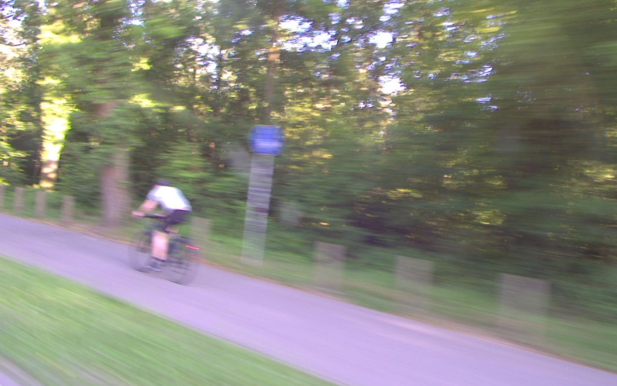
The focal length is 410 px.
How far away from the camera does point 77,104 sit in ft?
37.4

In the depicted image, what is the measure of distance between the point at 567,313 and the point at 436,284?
2485 mm

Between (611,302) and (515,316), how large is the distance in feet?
7.79

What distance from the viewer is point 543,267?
8360 mm

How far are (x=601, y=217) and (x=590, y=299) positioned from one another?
4.24 feet

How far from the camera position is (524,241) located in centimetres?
864

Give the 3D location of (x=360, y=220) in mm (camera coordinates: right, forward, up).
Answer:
(2051, 15796, -1033)

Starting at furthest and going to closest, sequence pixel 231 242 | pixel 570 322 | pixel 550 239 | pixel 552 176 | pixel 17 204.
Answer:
pixel 17 204
pixel 231 242
pixel 550 239
pixel 552 176
pixel 570 322

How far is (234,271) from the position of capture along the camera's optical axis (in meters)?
8.50

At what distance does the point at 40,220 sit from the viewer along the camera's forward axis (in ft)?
44.8

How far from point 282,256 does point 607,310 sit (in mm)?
7201

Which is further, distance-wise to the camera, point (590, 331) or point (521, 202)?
point (521, 202)

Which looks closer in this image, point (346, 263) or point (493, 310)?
point (493, 310)

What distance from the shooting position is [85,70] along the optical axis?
11.1m

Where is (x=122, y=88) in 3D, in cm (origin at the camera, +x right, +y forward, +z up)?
(-488, 1152, 265)

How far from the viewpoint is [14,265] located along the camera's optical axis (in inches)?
263

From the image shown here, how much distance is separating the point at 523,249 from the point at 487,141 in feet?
7.96

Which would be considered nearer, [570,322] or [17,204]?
[570,322]

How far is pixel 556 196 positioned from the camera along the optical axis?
23.0ft

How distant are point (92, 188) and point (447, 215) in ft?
42.4

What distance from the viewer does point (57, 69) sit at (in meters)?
10.8

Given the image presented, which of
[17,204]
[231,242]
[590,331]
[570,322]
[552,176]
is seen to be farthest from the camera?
[17,204]

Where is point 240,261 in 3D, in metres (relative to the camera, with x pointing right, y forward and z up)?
(-1.56, 9.65, -1.54)
